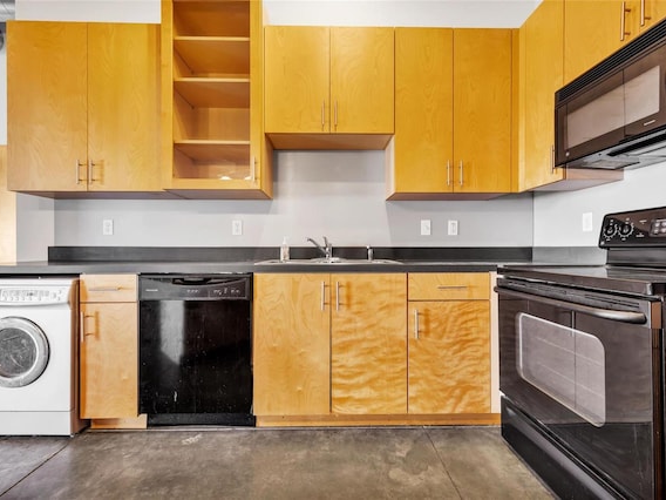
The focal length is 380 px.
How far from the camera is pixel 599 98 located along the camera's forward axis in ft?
5.16

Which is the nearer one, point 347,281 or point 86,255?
point 347,281

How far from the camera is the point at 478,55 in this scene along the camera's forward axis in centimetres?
229

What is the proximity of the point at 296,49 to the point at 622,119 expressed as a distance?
65.7 inches

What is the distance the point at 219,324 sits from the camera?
201cm

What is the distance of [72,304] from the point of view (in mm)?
1968

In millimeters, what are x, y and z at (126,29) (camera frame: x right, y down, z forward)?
(-1204, -1279, 2227)

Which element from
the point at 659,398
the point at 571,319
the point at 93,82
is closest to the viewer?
the point at 659,398

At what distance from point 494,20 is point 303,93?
1485 mm

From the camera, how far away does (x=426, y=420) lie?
2.14 meters

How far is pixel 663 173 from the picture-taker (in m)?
1.66

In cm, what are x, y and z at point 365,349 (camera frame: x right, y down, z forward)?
(17, 53, 206)

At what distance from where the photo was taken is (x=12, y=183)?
2211mm

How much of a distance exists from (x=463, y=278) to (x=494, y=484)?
945mm

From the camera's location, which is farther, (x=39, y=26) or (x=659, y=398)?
(x=39, y=26)

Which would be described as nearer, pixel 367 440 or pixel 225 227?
pixel 367 440

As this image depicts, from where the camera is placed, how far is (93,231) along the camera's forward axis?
2584 millimetres

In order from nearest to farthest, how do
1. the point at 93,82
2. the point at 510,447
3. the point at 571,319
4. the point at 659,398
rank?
the point at 659,398 < the point at 571,319 < the point at 510,447 < the point at 93,82

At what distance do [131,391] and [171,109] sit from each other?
155 cm

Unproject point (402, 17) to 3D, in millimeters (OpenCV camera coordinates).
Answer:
(475, -1586, 2628)

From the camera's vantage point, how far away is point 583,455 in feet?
4.32

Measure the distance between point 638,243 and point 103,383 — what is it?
2.62 metres

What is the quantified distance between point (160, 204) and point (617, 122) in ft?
8.29
